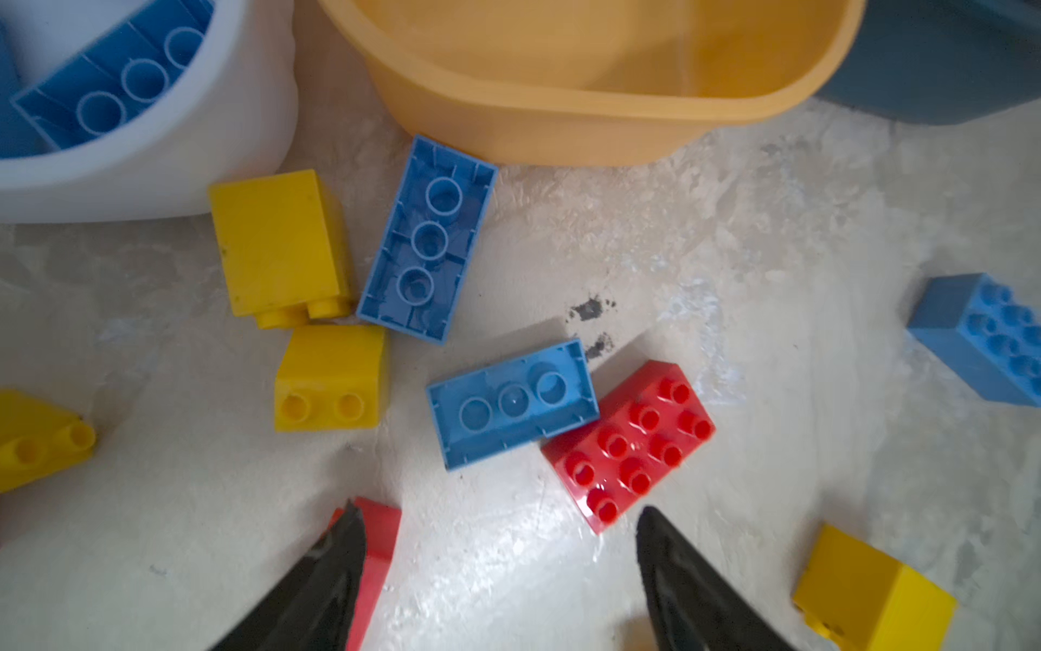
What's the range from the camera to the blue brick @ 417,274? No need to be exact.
14 cm.
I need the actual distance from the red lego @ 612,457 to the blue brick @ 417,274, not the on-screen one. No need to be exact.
I'd say 10 cm.
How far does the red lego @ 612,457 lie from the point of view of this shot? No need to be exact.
It's roughly 14 cm from the lens.
